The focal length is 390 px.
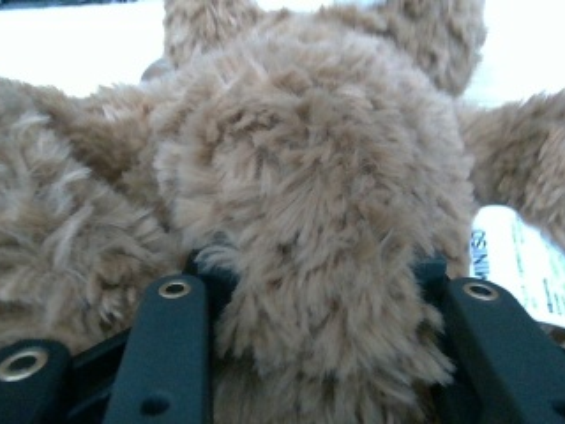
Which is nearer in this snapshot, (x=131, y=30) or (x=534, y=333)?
(x=534, y=333)

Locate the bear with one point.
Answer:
(308, 159)

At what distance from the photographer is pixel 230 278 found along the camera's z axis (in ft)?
0.256

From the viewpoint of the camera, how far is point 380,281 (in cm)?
7.4

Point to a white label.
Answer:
(528, 265)

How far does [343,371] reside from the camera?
0.071 metres

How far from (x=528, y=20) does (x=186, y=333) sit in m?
0.300

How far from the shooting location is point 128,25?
300mm

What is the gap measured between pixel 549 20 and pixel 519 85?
0.215 ft

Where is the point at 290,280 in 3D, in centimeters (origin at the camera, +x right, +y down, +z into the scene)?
(0.1, 1.3, 7.5)

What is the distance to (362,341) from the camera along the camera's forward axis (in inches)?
2.81

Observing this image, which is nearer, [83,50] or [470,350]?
[470,350]

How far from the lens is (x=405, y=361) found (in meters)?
0.070

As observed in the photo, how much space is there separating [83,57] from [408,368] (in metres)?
0.314

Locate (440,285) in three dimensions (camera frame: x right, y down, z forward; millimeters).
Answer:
(32, 15, 78)

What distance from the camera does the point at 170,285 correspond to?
0.076 m

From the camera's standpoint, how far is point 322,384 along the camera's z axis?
0.072 metres

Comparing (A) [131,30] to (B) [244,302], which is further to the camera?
(A) [131,30]

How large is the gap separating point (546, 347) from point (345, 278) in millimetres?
33
